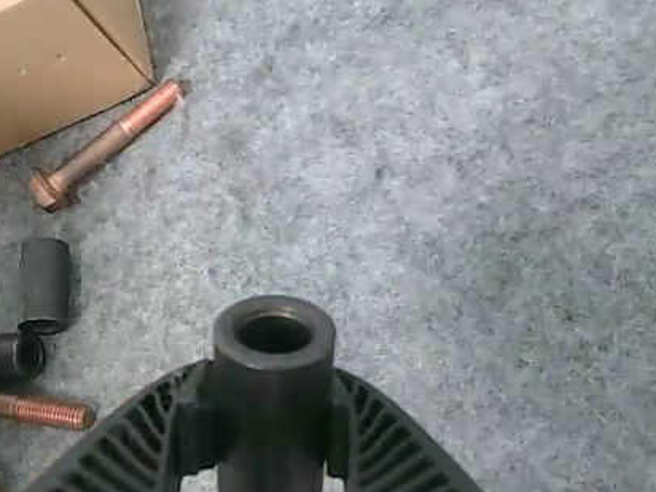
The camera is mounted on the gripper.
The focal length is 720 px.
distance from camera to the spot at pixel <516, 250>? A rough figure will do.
Depth: 9 inches.
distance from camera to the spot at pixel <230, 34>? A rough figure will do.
Depth: 12 inches.
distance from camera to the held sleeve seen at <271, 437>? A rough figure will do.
Depth: 4 inches.
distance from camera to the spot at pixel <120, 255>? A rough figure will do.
Depth: 11 inches.
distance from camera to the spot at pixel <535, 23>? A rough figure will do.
Depth: 10 inches.
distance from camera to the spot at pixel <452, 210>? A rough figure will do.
Depth: 10 inches.
